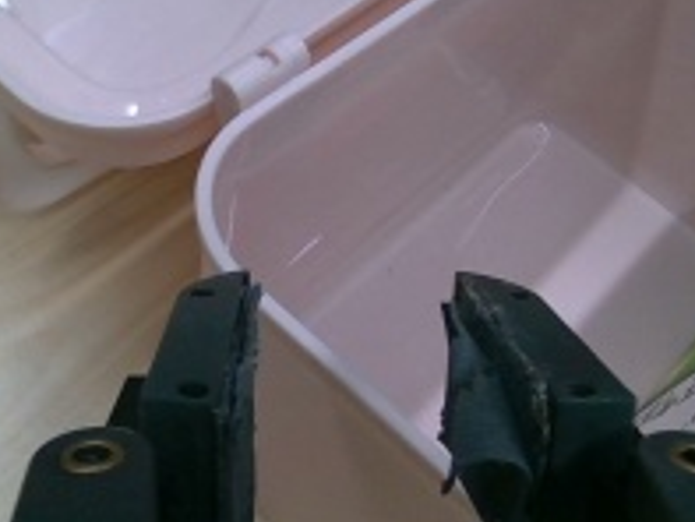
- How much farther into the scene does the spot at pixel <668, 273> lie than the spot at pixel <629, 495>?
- Roughly 235 mm farther from the camera.
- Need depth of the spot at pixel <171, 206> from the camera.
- 280 mm from the camera.
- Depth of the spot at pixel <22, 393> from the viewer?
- 234 mm.
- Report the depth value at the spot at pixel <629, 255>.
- Roughly 310 mm from the viewpoint.
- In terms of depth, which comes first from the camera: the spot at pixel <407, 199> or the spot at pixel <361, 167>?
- The spot at pixel <361, 167>, by the look of it.
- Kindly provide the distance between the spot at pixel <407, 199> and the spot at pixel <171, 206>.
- Best guess: 88 mm.
